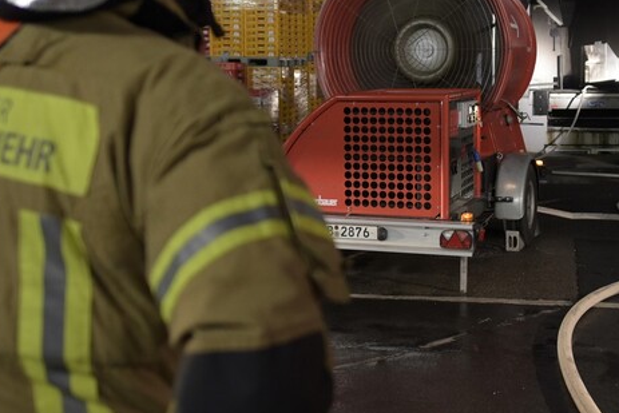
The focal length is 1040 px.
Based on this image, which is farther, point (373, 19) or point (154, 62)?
point (373, 19)

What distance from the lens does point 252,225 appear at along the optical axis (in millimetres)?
1266

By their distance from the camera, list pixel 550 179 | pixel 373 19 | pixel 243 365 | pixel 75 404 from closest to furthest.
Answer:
pixel 243 365
pixel 75 404
pixel 373 19
pixel 550 179

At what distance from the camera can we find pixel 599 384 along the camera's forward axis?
5.51m

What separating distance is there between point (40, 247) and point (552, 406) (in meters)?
4.19

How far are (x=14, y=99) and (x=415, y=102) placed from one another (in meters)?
6.01

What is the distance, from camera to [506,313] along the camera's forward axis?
7.17 meters

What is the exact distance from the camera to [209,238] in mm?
1252

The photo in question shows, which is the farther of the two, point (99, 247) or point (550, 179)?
point (550, 179)

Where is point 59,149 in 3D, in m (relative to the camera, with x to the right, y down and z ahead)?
(-0.33, -0.08, 1.38)

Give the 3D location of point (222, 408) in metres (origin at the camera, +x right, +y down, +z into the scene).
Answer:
(-0.10, 0.23, 1.21)

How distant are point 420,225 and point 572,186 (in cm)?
815

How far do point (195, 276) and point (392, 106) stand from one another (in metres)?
6.23

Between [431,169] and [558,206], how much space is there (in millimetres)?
5701

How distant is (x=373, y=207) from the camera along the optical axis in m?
7.57

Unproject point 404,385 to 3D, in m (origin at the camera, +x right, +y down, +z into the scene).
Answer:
(0.51, 0.96, 5.57)

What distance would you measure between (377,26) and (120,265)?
763 cm

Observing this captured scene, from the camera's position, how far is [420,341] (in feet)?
21.3

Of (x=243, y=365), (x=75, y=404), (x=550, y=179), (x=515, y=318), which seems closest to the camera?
(x=243, y=365)

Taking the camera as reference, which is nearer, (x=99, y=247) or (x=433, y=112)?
(x=99, y=247)

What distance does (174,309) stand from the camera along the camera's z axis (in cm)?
127

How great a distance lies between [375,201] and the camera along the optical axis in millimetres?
7564

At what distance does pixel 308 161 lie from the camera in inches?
301
